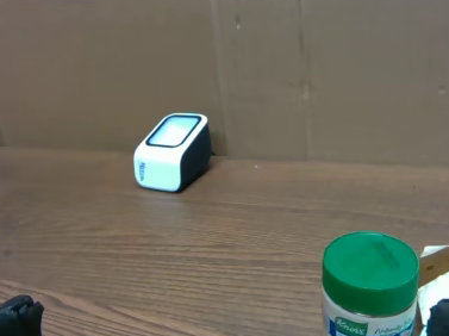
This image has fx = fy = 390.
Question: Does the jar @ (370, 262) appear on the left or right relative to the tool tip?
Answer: Easy: right.

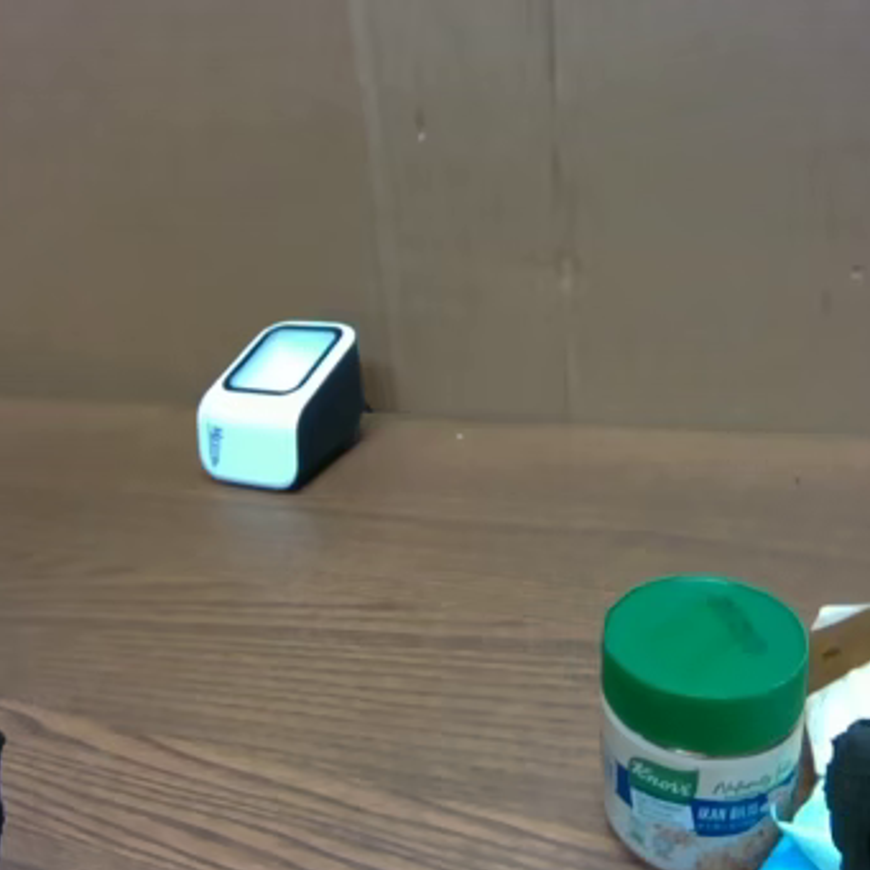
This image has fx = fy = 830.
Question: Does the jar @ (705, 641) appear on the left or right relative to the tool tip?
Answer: Easy: right.

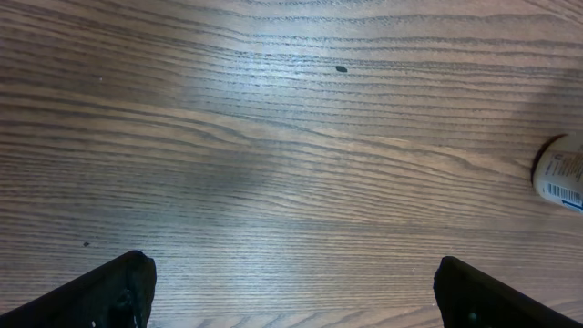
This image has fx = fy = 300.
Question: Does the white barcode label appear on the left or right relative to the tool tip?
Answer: Easy: right.

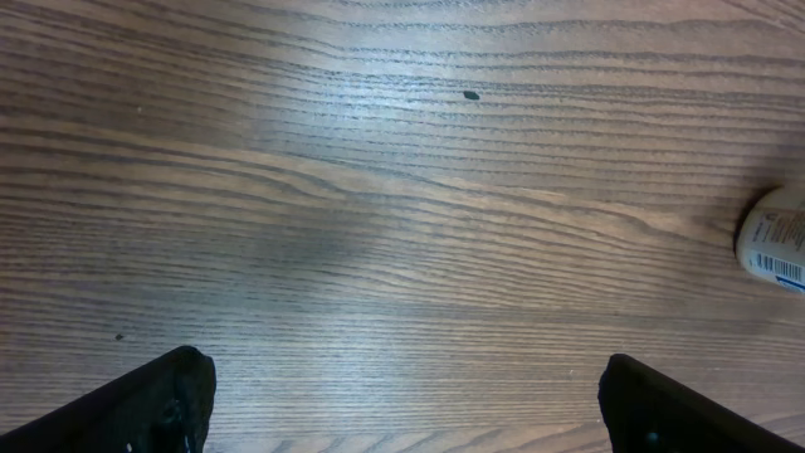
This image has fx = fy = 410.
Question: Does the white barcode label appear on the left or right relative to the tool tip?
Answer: Easy: right.

